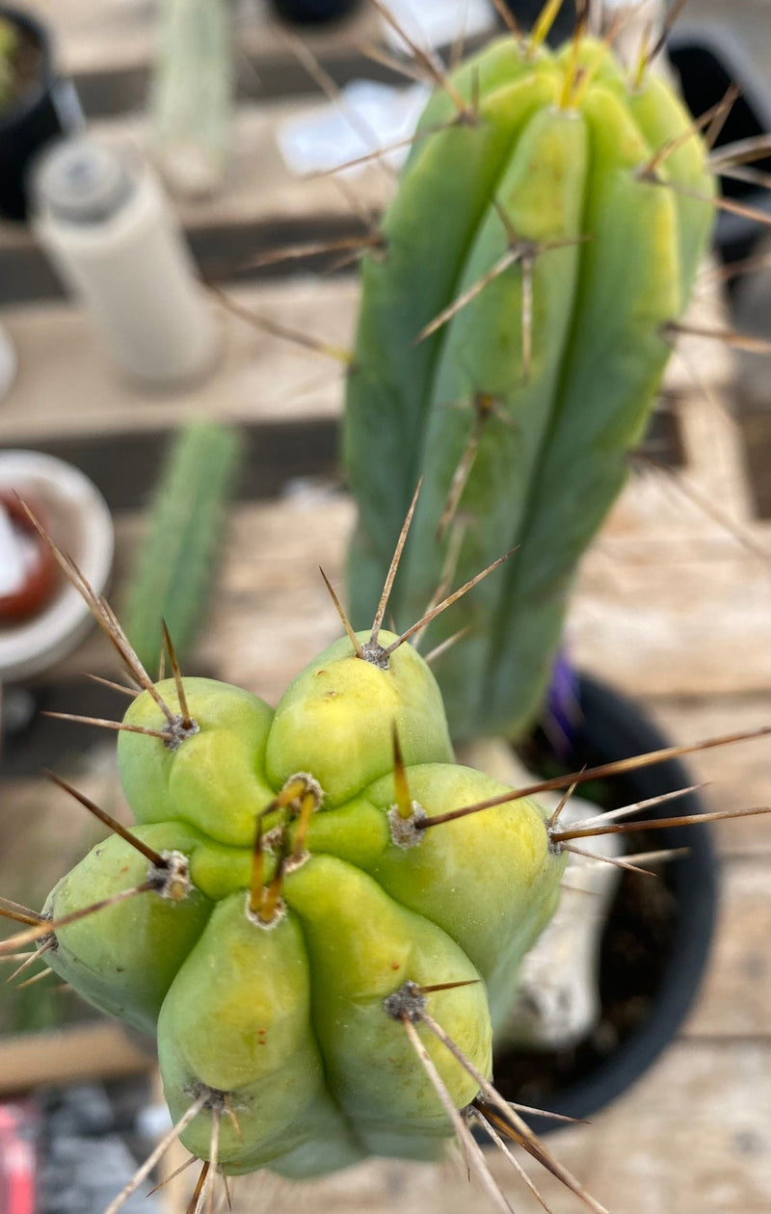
From the camera, how far is the cactus cutting at (514, 345) in meters?
Answer:
About 0.405 metres
Guess how far pixel (732, 759) is from the lens. In meters, please.
Answer:
About 0.603 metres
Depth-wise, pixel (680, 622) or pixel (223, 952): which comes first?
Answer:
Pixel (223, 952)
Compare the black nursery pot at (633, 927) with pixel (374, 464): which one is closer to the camera?
Answer:
Pixel (374, 464)
If you measured straight from the cactus cutting at (514, 345) to the black nursery pot at (633, 927) with a ruler, what would you get in meters?
Answer:
About 0.254 metres
